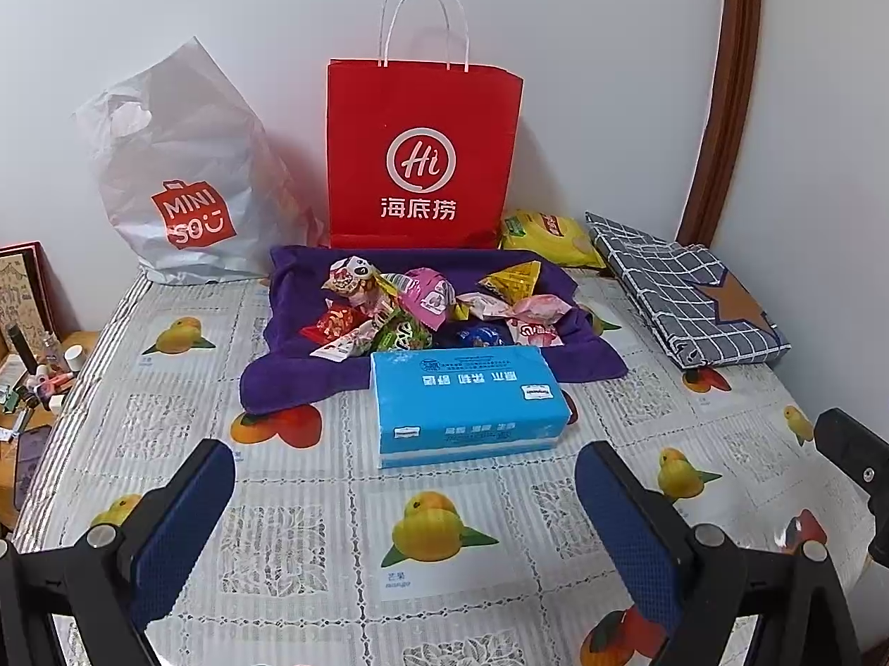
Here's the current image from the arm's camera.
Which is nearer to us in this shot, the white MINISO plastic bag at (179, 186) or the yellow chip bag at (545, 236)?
white MINISO plastic bag
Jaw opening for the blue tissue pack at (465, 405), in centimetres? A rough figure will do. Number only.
9
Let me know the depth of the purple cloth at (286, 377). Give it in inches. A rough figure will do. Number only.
15
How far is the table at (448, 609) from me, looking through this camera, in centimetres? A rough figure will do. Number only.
25
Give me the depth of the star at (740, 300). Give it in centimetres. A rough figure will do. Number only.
55
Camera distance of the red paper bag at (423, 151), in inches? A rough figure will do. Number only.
19
